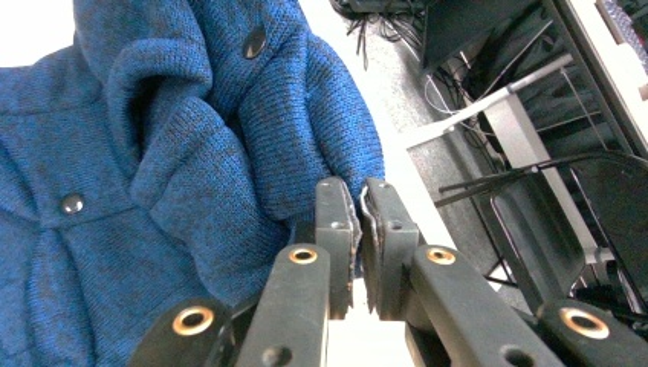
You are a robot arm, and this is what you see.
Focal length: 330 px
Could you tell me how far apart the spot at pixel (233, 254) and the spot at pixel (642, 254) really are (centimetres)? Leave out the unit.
105.5

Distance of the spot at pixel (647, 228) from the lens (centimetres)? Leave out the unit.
76.1

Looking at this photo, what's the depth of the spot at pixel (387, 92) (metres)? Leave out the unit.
1.594

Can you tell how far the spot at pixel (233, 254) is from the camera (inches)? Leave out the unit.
4.8

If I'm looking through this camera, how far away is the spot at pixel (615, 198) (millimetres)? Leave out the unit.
811

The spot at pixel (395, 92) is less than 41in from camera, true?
Nope.

